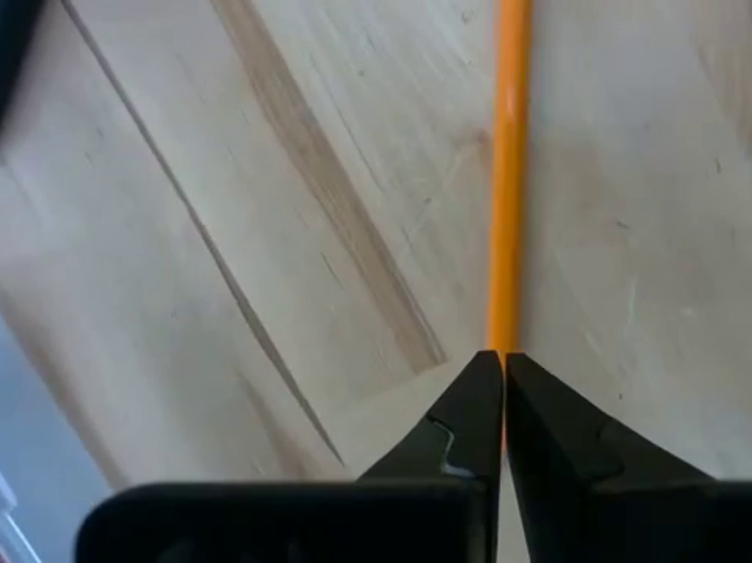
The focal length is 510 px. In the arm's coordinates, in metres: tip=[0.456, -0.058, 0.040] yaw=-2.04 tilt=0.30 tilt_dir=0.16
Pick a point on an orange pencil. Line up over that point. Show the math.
Orange pencil: pixel (497, 327)
Going straight down, the gripper lands at: (510, 347)
Gap right in the image ≈ -0.004 m
Gap up in the image ≈ 0.005 m
Image right, in the arm's axes = (cos(yaw), sin(yaw)) = (cos(-2.04), sin(-2.04)) = (-0.452, -0.892)
Image up, in the arm's axes = (-sin(yaw), cos(yaw)) = (0.892, -0.452)
Move = gap right × image right + gap up × image up = -0.004 × (-0.452, -0.892) + 0.005 × (0.892, -0.452) = (0.006, 0.001) m
New position = tip + move = (0.456, -0.058) + (0.006, 0.001) = (0.462, -0.057) m
Length of the move = √(0.006² + 0.001²) = 0.006 m
Already lined up (within 0.02 m)? 0.006 < 0.02, so yes
